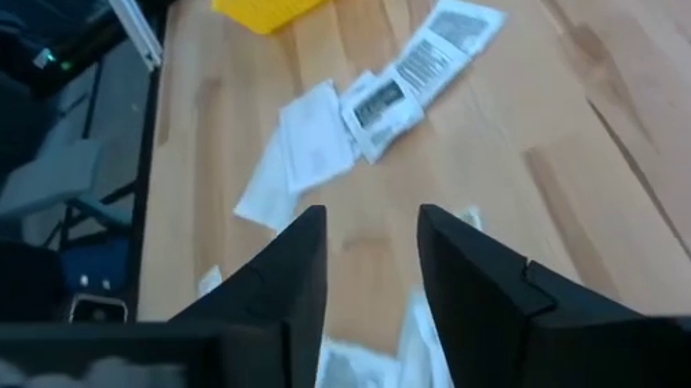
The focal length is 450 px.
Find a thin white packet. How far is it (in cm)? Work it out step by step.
Location: (380, 112)
Endpoints: (354, 136), (410, 92)
Size in pixels = sqrt((410 - 354)^2 + (136 - 92)^2) = 71 px
Physical size ≈ 4.9 cm
Distance from the camera = focal length * physical size / size in pixels = 450 * 4.9 / 71 = 31.1 cm
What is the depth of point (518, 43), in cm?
28.3
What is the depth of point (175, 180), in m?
0.414
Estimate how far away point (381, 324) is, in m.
0.250
